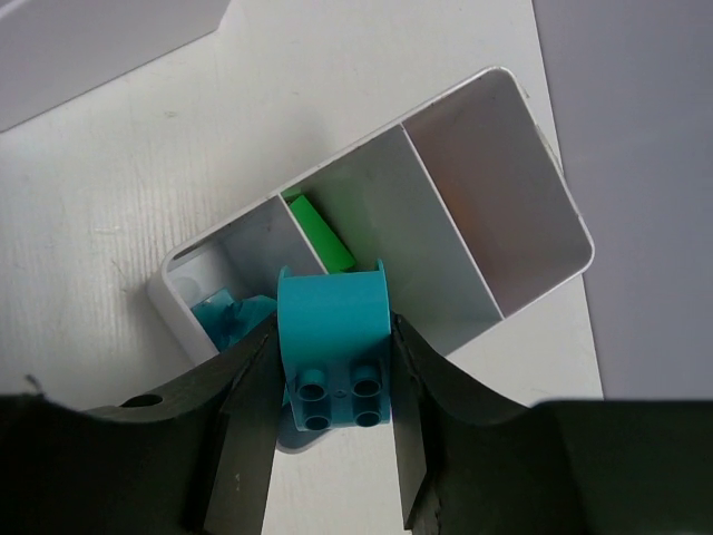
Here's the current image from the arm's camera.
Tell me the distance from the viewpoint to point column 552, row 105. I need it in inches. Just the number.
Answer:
16.8
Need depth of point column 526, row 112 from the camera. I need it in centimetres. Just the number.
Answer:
17.9
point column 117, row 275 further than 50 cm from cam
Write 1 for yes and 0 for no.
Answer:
0
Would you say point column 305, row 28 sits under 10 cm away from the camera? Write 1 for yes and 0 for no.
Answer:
0
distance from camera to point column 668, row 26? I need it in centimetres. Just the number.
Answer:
34.0
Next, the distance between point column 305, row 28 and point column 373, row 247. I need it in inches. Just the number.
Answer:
6.7
